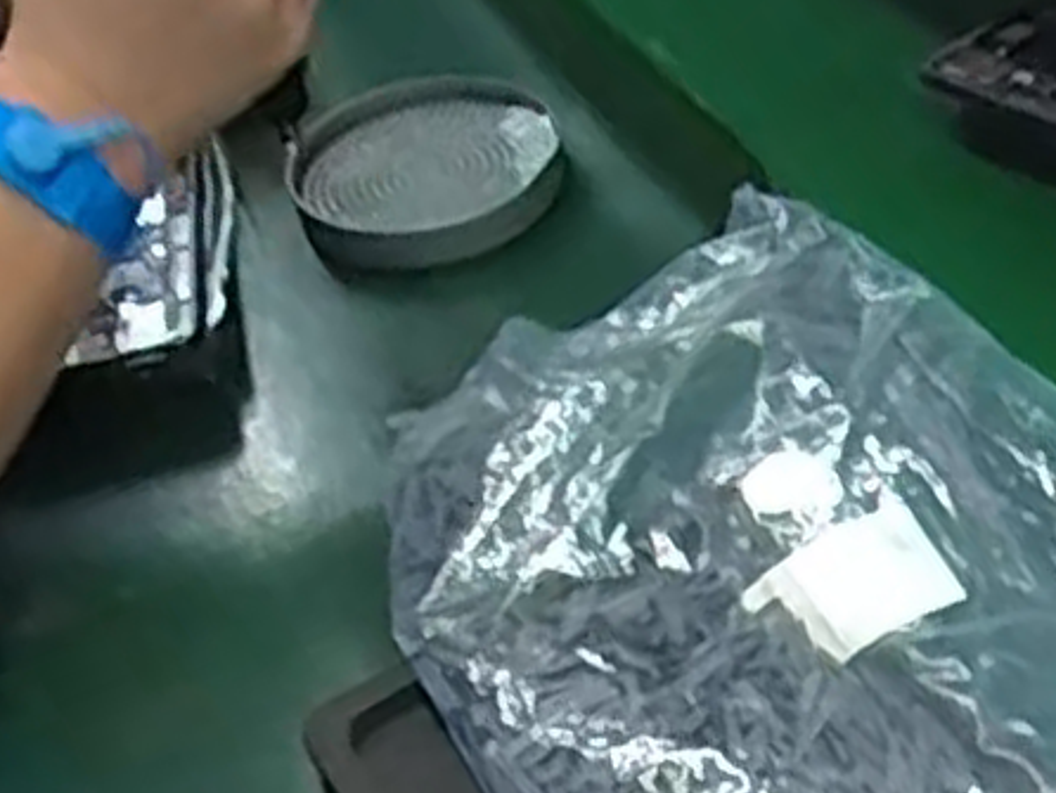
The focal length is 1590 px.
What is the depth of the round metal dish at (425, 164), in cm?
67.6
